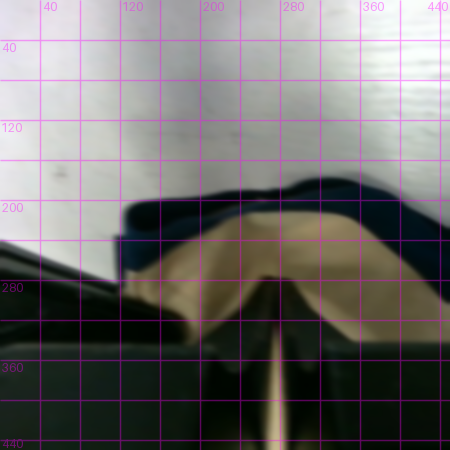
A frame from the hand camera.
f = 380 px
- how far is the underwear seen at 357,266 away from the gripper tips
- 34 millimeters
